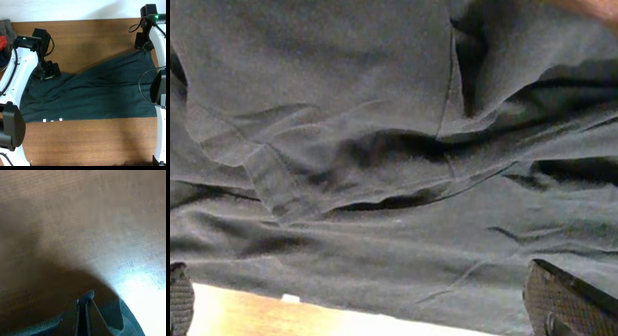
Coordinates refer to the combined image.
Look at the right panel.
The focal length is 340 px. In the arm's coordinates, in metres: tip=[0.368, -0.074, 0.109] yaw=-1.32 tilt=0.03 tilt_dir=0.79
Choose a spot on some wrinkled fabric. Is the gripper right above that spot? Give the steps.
Wrinkled fabric: pixel (338, 126)
Where the gripper would land: (363, 143)
Offset right in the image ≈ -0.012 m
Offset up in the image ≈ 0.014 m
Image right, in the arm's axes = (cos(yaw), sin(yaw)) = (cos(-1.32), sin(-1.32)) = (0.248, -0.969)
Image up, in the arm's axes = (-sin(yaw), cos(yaw)) = (0.969, 0.248)
Move = offset right * image right + offset up * image up = -0.012 * (0.248, -0.969) + 0.014 * (0.969, 0.248) = (0.011, 0.015) m
New position = tip + move = (0.368, -0.074) + (0.011, 0.015) = (0.379, -0.059) m
Distance to move = sqrt(0.011^2 + 0.015^2) = 0.019 m
Lined up (within 0.02 m)? 0.019 < 0.02, so yes
